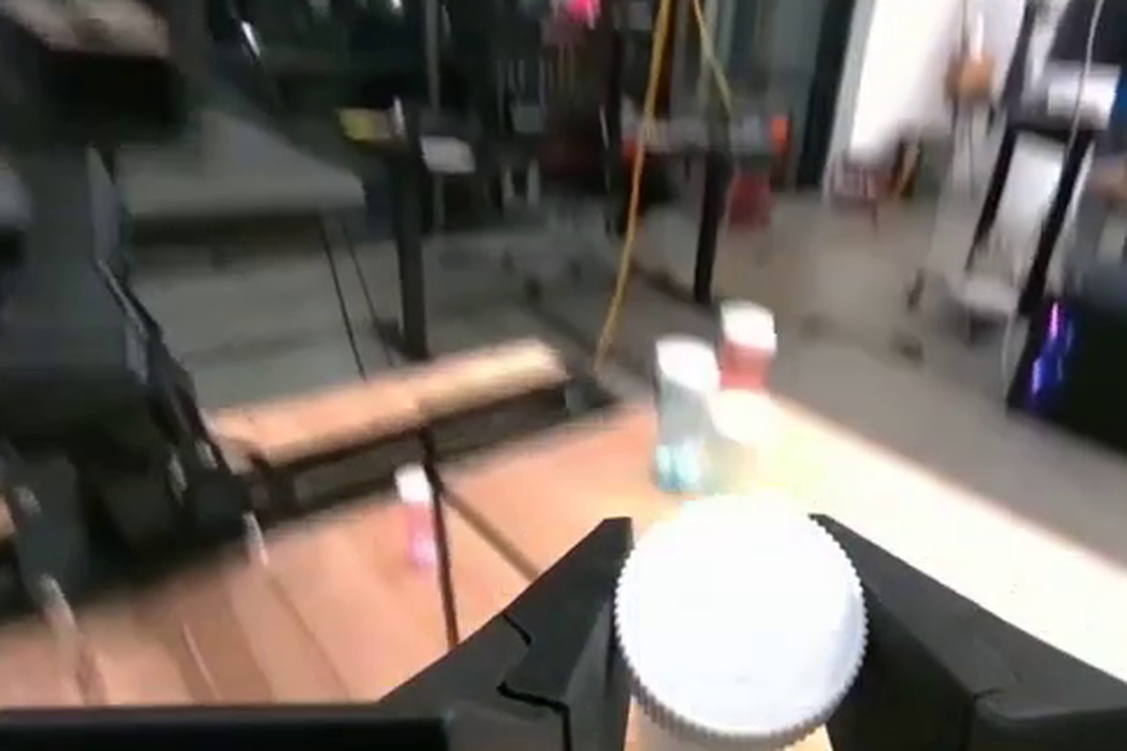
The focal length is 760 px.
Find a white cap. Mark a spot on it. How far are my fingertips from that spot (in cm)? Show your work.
Where the fingertips would meet: pixel (728, 544), depth: about 10.9 cm
White cap: pixel (738, 624), depth: about 7.8 cm
Forward = object depth - fingertip depth = 7.8 - 10.9 = -3.1 cm
Right of the fingertips: about -0.2 cm
Down from the fingertips: about 0.3 cm
Straight-line distance = sqrt(forward^2 + right^2 + down^2) = sqrt((-3.1)^2 + (-0.2)^2 + 0.3^2) = 3.1 cm
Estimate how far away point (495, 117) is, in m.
2.143
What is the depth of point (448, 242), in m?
3.495
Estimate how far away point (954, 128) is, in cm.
509.7
